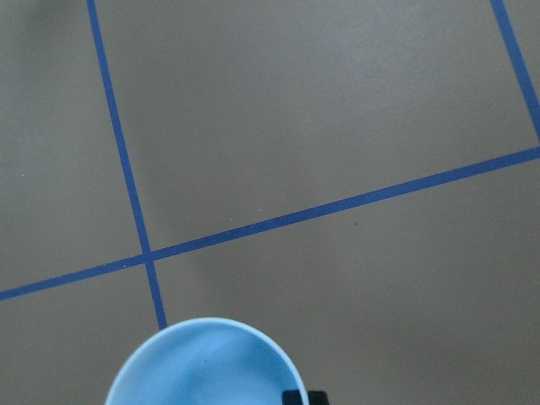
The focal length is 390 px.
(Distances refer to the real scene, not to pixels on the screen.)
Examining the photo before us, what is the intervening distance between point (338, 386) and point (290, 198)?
18.1cm

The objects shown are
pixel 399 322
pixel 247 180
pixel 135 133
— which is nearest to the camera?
pixel 399 322

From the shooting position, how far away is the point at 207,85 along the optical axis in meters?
0.410

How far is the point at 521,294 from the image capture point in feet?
1.096

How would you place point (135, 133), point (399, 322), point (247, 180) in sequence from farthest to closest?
point (135, 133) > point (247, 180) > point (399, 322)

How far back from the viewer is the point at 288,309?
1.237ft

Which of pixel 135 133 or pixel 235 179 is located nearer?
pixel 235 179

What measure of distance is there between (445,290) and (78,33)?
477 millimetres

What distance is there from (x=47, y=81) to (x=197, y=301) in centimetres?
31.0

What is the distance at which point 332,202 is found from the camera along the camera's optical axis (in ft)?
1.226

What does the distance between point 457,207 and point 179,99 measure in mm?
296

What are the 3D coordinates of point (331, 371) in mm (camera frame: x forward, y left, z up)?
(365, -57, -160)

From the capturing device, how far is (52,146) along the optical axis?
0.446m

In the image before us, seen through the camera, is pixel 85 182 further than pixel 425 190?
Yes

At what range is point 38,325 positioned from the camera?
17.14 inches

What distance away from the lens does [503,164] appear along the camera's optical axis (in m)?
0.344

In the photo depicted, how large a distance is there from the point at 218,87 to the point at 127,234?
0.607 ft

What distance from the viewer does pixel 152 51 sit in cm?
42.6

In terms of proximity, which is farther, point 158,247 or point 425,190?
point 158,247

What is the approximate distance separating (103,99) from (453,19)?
1.210 ft

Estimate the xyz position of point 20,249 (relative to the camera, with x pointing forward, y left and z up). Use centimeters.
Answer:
(44.7, 28.7, -5.5)

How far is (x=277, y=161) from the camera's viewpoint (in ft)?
1.274

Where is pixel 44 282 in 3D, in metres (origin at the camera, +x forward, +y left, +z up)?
(0.437, 0.254, -0.091)
